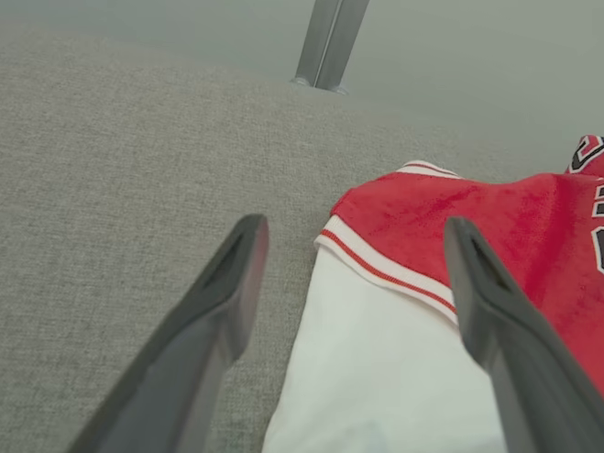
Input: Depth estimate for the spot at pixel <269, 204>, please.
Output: 0.242 m
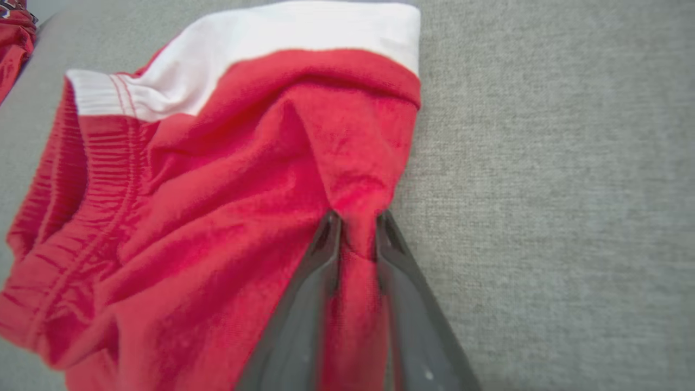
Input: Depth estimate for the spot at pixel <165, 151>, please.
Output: 0.116 m
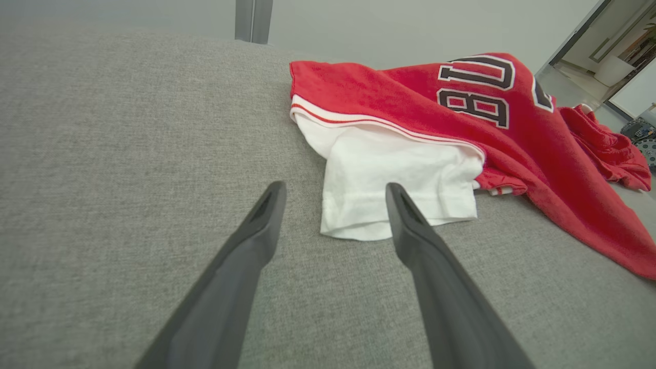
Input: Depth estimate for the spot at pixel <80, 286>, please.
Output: 0.094 m
